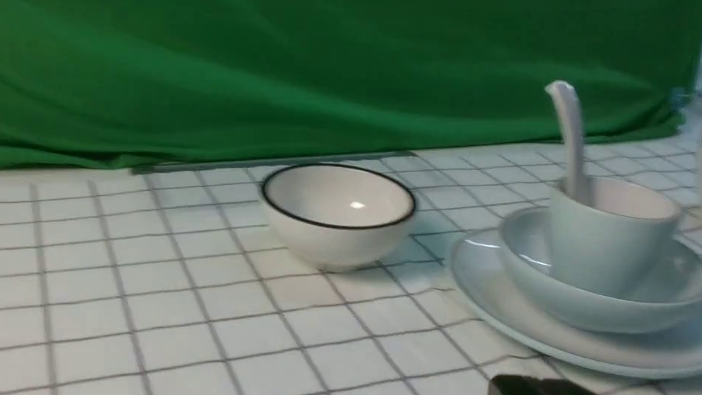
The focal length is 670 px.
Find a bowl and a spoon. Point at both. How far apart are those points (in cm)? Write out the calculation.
Bowl: pixel (340, 209), depth ≈ 51.7 cm
Spoon: pixel (562, 92), depth ≈ 42.0 cm
Gap across the image ≈ 14.6 cm
Depth gap = 51.7 − 42.0 = 9.7 cm
Straight-line distance = √(gap across the image² + depth gap²) = √(14.6² + 9.7²) = 17.5 cm
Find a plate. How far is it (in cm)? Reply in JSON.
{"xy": [674, 352], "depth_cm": 41.2}
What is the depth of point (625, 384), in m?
0.398
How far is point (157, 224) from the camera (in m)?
0.532
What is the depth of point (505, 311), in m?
0.436
